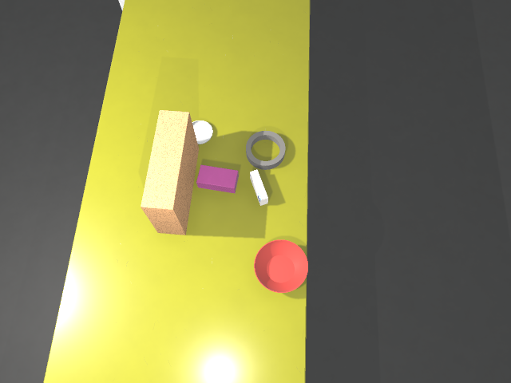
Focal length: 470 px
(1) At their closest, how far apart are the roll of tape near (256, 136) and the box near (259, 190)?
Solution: 2 cm
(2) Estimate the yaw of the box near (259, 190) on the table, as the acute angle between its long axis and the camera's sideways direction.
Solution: 71°
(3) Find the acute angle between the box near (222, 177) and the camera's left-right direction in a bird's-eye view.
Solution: 10°
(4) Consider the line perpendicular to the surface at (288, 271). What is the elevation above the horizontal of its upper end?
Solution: 90°
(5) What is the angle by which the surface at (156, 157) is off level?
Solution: 0°
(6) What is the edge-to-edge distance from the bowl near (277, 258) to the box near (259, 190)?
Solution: 10 cm
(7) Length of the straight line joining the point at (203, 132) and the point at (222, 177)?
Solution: 16 cm
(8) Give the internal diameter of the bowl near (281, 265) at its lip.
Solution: 12 cm
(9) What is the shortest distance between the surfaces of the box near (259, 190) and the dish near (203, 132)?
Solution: 15 cm
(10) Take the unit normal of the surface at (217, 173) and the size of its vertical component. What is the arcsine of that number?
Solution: 90°
